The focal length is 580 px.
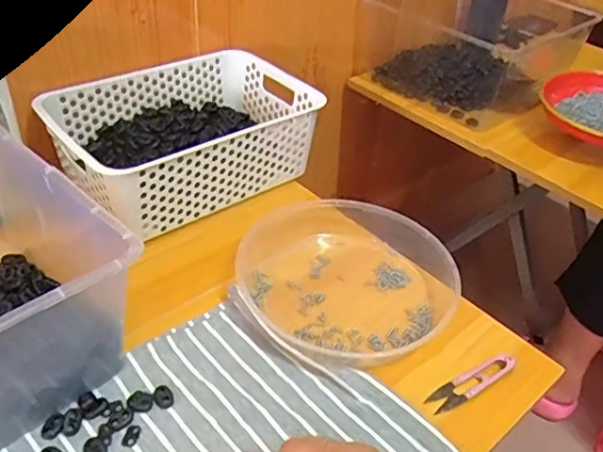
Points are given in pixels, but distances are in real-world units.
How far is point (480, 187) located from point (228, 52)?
64.6 cm

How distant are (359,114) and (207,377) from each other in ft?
2.767

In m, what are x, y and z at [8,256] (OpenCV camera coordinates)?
(-0.316, 0.033, 0.622)

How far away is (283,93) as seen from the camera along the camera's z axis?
80.2 cm

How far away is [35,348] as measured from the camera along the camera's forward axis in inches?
20.66

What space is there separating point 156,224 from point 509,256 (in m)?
0.868

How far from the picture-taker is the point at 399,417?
0.503 meters

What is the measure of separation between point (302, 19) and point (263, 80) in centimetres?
18.2

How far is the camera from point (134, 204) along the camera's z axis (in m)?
0.620

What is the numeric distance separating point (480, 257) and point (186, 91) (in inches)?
30.95

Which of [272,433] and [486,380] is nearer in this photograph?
[272,433]

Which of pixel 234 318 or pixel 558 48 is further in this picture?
pixel 558 48

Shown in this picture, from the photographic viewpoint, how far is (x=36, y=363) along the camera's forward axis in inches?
20.20

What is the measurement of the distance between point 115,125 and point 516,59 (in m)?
0.794

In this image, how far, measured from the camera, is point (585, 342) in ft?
3.432

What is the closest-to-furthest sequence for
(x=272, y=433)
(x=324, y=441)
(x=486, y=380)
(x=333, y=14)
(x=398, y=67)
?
(x=324, y=441)
(x=272, y=433)
(x=486, y=380)
(x=333, y=14)
(x=398, y=67)

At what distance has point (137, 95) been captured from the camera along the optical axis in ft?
2.536

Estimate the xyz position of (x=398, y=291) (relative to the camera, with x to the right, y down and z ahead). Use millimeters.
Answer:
(105, 71, 629)

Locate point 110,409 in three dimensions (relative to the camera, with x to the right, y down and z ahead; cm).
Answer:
(-16.1, 15.5, 48.8)

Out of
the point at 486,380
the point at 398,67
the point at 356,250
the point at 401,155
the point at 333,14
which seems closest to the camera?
the point at 486,380

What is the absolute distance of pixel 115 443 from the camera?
46.6cm

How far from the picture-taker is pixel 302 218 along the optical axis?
2.218ft
